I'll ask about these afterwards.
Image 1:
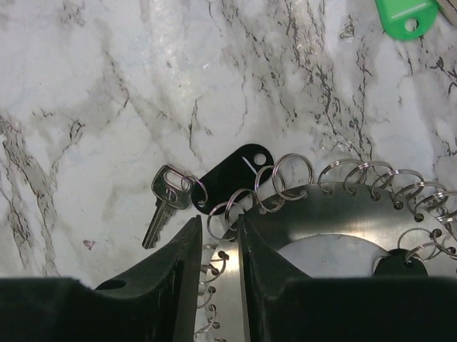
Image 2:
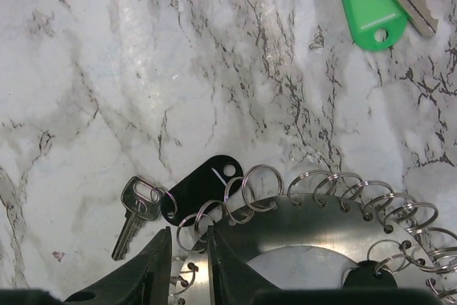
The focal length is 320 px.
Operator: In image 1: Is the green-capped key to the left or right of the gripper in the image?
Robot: right
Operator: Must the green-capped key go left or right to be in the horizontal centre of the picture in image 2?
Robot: left
